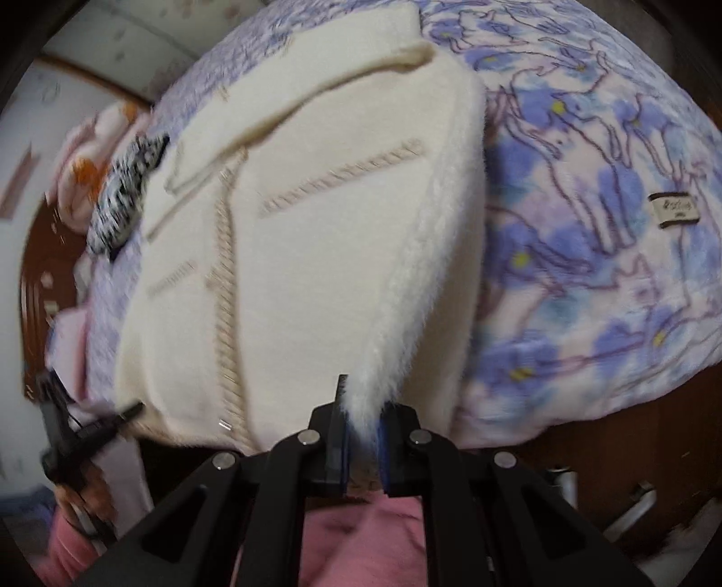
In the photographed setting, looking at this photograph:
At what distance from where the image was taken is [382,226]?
172mm

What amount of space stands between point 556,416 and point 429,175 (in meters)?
0.172

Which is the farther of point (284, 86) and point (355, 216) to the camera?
point (284, 86)

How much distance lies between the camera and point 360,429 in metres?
0.093

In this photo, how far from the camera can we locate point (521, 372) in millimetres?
138

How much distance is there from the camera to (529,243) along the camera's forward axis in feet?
0.454

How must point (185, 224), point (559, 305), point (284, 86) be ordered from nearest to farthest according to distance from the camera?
point (559, 305) → point (284, 86) → point (185, 224)

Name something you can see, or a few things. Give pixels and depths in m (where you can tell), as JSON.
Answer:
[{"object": "cream garment", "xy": [316, 253], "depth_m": 0.190}, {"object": "small sewn label", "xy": [673, 210]}, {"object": "blue floral blanket", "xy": [587, 253], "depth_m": 0.121}]

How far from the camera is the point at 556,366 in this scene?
0.129m

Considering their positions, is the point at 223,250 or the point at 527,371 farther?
the point at 223,250

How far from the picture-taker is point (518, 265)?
0.141 meters

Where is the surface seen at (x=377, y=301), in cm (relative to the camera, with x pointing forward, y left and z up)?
(17.0, -0.9, 0.5)

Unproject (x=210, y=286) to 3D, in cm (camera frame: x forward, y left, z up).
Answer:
(23.2, 14.3, 2.2)

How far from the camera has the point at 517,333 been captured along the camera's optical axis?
141mm

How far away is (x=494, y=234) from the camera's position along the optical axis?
14.8 centimetres

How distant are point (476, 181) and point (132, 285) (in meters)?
0.567

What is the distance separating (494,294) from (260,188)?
215mm

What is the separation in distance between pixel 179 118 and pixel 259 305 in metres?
0.773
